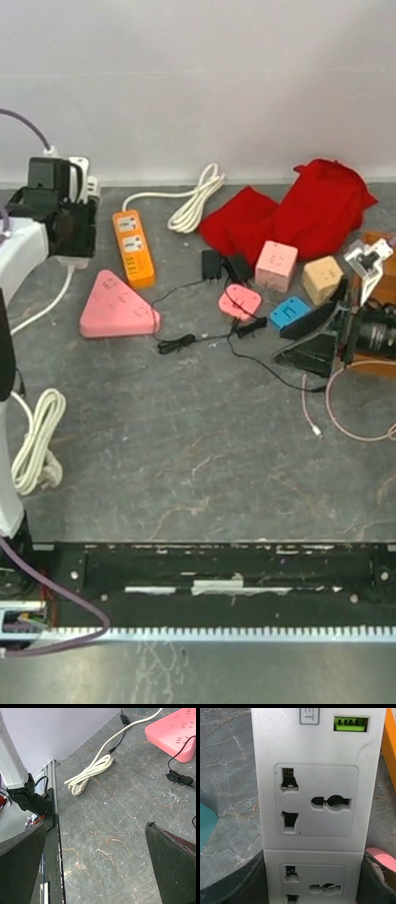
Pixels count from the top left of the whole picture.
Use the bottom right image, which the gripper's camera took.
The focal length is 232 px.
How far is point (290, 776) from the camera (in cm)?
9.5
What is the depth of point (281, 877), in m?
0.117
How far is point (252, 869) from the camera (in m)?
0.102
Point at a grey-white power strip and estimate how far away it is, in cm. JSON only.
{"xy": [316, 799], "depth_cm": 10.1}
